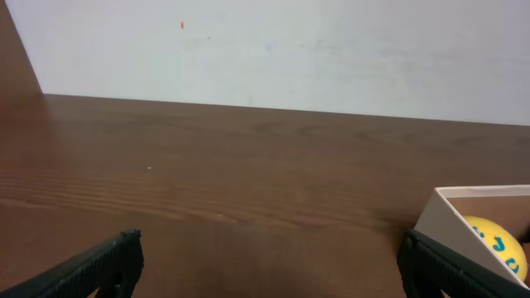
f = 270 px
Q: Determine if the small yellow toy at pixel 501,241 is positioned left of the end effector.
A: No
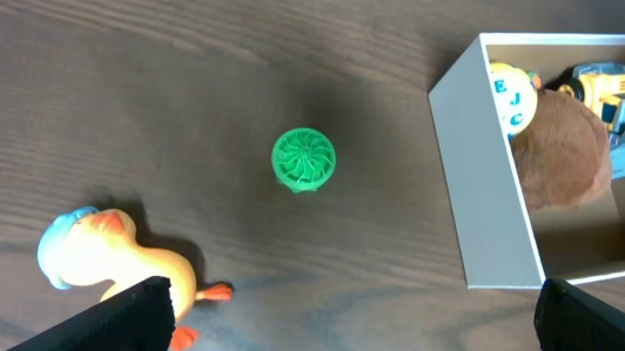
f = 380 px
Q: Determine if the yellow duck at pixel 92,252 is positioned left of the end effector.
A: Yes
